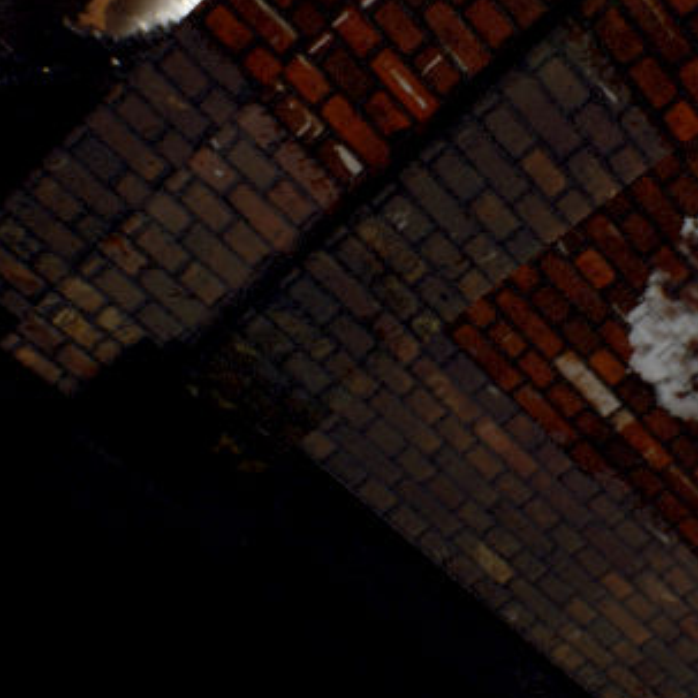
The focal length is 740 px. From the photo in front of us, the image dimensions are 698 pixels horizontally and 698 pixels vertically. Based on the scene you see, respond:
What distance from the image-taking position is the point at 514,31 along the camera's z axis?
1.85 meters

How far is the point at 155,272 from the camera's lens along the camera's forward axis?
7.43 ft

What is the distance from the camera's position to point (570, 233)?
2207mm

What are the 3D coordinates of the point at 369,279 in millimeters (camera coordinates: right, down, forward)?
(67, -207, 2129)

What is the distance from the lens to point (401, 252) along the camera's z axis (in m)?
2.08

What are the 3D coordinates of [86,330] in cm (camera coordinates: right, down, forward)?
(-77, -7, 237)

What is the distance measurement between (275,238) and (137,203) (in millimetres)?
469

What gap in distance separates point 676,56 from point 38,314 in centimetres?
196

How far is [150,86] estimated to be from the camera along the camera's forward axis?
7.08 feet

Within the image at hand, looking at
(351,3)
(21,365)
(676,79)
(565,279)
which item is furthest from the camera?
(21,365)

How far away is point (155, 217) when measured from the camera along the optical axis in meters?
2.18

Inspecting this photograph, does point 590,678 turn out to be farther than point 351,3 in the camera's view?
Yes

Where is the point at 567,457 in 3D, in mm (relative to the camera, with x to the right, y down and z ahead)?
(782, 376, 2598)

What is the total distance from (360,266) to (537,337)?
2.23 ft

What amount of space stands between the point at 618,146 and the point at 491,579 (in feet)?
5.70

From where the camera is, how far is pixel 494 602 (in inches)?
115

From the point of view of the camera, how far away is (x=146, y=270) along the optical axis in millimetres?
2265

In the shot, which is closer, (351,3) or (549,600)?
(351,3)

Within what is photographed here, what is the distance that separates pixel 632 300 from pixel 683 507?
0.89 m

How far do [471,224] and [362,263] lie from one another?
329mm

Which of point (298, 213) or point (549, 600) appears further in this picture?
point (549, 600)

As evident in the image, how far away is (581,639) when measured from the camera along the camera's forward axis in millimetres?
2996

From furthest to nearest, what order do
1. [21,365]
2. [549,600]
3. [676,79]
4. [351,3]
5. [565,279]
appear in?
[549,600]
[21,365]
[565,279]
[351,3]
[676,79]
